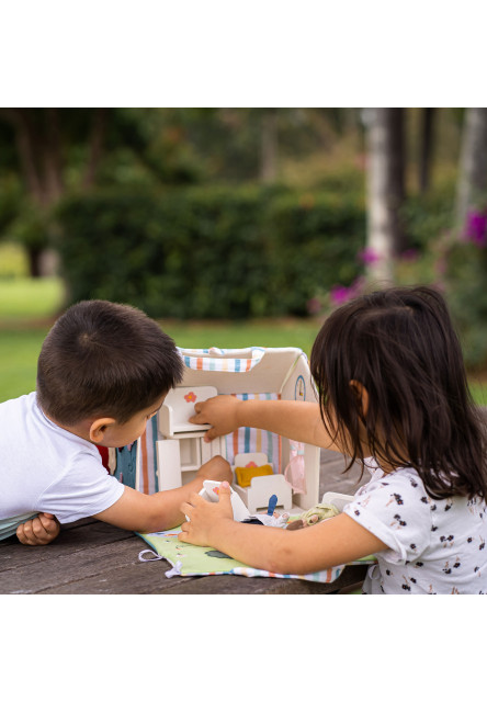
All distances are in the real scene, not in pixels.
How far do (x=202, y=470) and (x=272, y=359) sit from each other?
379mm

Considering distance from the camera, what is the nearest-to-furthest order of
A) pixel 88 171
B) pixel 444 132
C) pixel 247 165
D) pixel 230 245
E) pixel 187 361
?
pixel 187 361, pixel 230 245, pixel 88 171, pixel 444 132, pixel 247 165

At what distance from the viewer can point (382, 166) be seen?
22.5 ft

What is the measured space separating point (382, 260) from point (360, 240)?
2.66 m

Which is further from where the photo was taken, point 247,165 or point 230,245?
point 247,165

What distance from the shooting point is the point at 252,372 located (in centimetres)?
209

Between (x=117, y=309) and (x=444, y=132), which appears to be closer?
(x=117, y=309)

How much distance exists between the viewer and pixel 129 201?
10164 millimetres

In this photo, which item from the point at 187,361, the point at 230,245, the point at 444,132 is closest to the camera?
the point at 187,361

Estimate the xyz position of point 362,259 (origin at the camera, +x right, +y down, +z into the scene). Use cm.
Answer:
(150, -115, 883)

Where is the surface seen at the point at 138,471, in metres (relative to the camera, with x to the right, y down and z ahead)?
(-0.30, 0.34, 2.01)

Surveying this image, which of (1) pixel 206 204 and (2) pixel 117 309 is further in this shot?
(1) pixel 206 204

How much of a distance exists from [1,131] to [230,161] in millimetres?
14553

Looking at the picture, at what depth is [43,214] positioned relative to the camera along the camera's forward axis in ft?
41.3

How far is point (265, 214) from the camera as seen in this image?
9836 millimetres

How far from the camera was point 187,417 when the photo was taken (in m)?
2.01

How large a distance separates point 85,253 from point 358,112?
530 inches

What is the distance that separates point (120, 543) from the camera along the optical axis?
1759mm

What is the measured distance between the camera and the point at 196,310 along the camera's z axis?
10133 millimetres

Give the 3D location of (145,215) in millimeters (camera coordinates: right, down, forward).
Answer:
(-1422, -1962, 10164)

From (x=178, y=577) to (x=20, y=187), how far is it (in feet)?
62.9

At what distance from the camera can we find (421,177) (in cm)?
1134

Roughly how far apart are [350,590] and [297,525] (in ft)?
0.65
